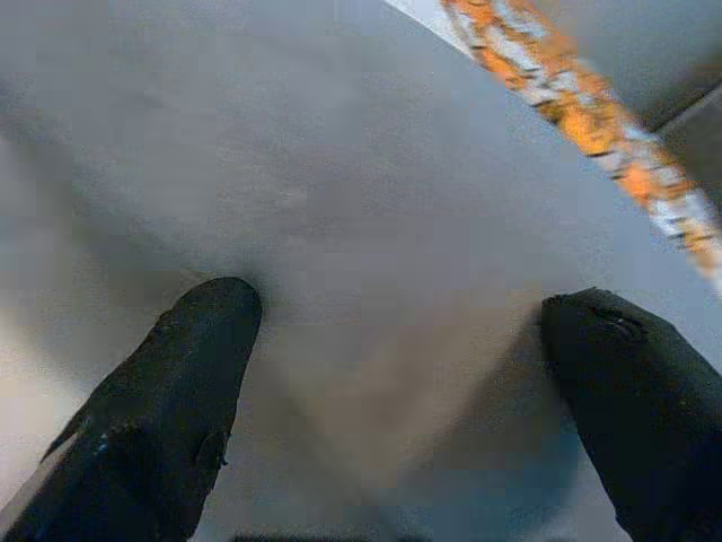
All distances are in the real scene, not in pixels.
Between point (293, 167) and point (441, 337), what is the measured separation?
5.2cm

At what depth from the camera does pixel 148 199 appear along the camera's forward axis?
10.8 cm

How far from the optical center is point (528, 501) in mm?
101

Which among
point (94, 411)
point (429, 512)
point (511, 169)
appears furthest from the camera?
point (511, 169)

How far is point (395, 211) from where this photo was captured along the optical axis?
10.9cm

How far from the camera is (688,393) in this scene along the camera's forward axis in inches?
2.49

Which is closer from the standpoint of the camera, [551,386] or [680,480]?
[680,480]

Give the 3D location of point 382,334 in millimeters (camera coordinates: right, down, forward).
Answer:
(4, 14, 105)

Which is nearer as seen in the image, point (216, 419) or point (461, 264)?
point (216, 419)

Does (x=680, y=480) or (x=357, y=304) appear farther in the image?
(x=357, y=304)

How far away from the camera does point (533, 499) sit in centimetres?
10.1

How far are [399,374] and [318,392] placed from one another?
1.8 cm

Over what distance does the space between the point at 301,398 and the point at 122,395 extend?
0.045 metres

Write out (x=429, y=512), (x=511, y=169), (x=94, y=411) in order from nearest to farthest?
(x=94, y=411) < (x=429, y=512) < (x=511, y=169)

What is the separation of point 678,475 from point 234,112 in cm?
11.0

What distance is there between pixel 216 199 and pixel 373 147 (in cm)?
4.0

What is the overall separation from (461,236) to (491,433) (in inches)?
1.74

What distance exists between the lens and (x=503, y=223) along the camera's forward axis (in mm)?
112

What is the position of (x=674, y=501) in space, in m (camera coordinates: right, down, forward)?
(0.042, 0.031, 0.063)

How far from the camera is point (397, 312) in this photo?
0.348ft

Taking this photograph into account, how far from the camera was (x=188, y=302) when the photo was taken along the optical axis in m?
0.087

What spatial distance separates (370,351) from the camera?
10.4 cm

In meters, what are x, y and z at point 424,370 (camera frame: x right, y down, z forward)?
(0.014, 0.022, 0.102)
